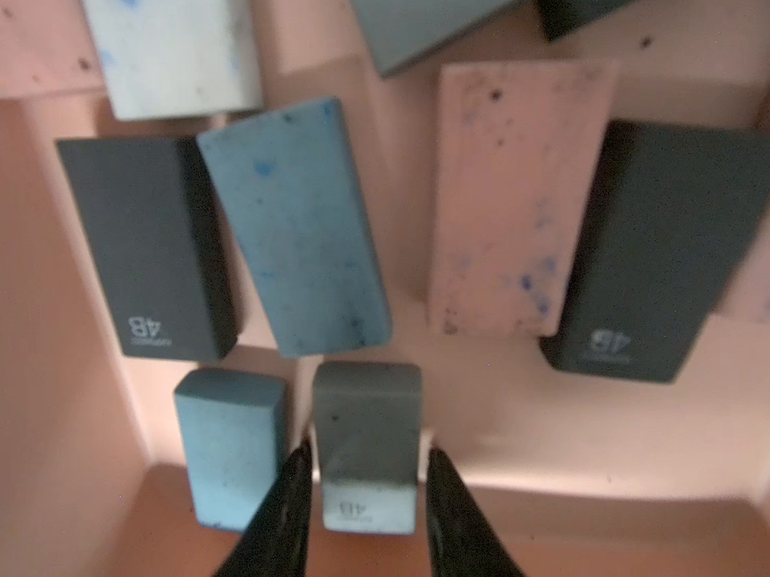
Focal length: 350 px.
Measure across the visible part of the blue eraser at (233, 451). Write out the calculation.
Real size ≈ 4.4 cm
Opposite edges: (233, 370), (233, 530)
Size in pixels = 530 - 370 = 160 px
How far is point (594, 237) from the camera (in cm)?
6.2
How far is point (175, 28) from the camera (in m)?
0.056
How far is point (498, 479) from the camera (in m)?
0.097
